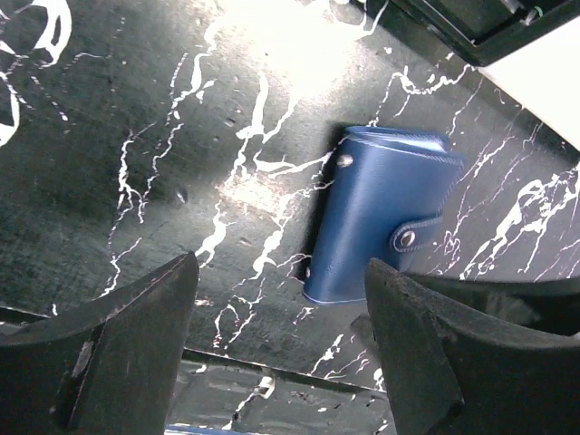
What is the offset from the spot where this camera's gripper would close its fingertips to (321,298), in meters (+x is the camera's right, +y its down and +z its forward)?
(0.025, 0.029, 0.068)

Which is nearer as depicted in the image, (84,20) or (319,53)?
(84,20)

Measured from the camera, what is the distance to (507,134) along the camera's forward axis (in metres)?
0.224

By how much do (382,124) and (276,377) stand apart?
0.197 metres

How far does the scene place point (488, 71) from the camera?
163 millimetres

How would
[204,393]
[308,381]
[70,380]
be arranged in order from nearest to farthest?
[70,380]
[204,393]
[308,381]

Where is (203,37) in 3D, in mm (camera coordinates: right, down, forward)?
(-34, -77, 149)

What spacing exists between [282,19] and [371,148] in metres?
0.071

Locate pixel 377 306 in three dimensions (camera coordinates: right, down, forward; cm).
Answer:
(3.5, 3.2, 13.1)

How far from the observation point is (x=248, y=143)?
176 mm

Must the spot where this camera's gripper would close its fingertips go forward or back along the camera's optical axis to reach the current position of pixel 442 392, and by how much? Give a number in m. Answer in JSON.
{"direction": "back", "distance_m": 0.073}

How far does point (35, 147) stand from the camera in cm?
14.9

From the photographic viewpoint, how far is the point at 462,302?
0.197m

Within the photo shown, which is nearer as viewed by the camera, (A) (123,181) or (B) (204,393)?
(A) (123,181)

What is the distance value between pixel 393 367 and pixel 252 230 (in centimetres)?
11.1

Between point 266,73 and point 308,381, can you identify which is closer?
point 266,73

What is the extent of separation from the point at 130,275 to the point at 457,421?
0.167 metres

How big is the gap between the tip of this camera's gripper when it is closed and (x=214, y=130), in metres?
0.072

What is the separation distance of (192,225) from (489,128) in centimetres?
18.8

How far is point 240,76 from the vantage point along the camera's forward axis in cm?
16.1

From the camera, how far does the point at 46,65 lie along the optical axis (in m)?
0.137

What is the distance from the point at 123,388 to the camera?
3.35 inches

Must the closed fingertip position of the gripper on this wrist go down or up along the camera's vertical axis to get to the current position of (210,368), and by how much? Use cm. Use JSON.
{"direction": "down", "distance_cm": 8.3}

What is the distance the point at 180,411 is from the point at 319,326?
0.118 metres

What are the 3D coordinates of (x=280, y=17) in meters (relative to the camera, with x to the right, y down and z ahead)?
(-0.001, -0.089, 0.154)

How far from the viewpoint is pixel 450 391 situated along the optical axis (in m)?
0.073

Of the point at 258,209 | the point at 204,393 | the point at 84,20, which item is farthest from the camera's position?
the point at 204,393
